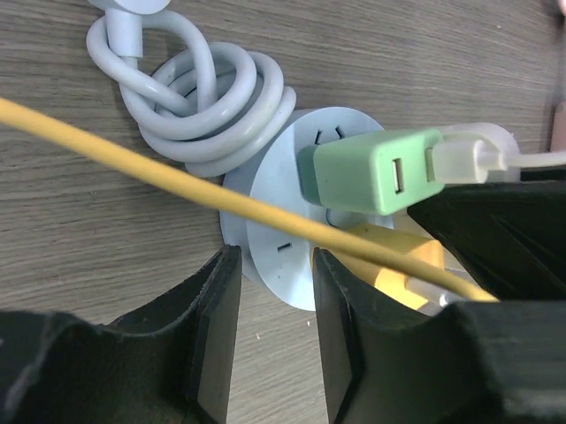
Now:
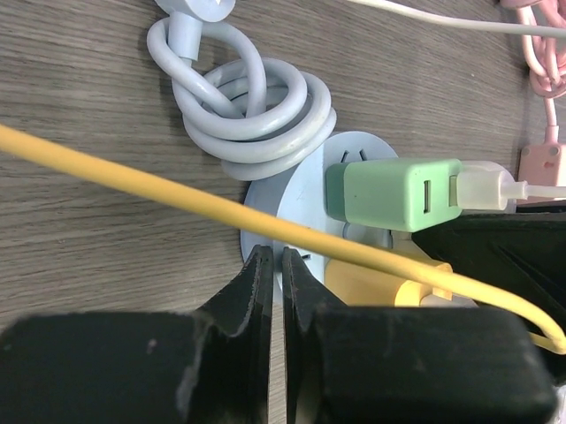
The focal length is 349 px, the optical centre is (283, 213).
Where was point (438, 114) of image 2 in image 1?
[460, 69]
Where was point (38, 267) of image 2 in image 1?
[72, 217]
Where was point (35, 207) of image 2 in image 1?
[66, 160]
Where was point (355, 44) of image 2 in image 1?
out of view
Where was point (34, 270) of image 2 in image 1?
[69, 220]
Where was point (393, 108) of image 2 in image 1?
[412, 63]
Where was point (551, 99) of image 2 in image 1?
out of view
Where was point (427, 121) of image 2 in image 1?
[449, 77]
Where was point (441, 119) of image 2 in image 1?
[464, 75]
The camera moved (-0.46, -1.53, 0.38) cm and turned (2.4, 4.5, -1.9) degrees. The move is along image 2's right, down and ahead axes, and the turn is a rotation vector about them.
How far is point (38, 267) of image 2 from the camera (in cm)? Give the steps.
Same point in image 1: (72, 217)
Lens distortion: small
Corrected for the turn = (72, 217) rotated by (-2.4, -4.5, 1.9) degrees = (32, 224)
Parallax in y = 224 - 267 = -43 px
Pixels from centre = 224 - 213 = 11 px
Depth = (focal length × move down - pixels from centre × move ahead) / parallax = (349 × (-1.53) - 11 × 0.38) / (-43) = (-533.97 - 4.18) / (-43) = -538.15 / (-43) = 12.5 cm
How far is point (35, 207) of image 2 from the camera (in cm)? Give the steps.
Same point in image 1: (66, 160)
Lens distortion: small
Corrected for the turn = (66, 160) rotated by (-2.4, -4.5, 1.9) degrees = (29, 164)
Parallax in y = 164 - 207 = -43 px
Pixels from centre = 164 - 213 = -49 px
Depth = (focal length × move down - pixels from centre × move ahead) / parallax = (349 × (-1.53) - (-49) × 0.38) / (-43) = (-533.97 - (-18.62)) / (-43) = -515.35 / (-43) = 12.0 cm
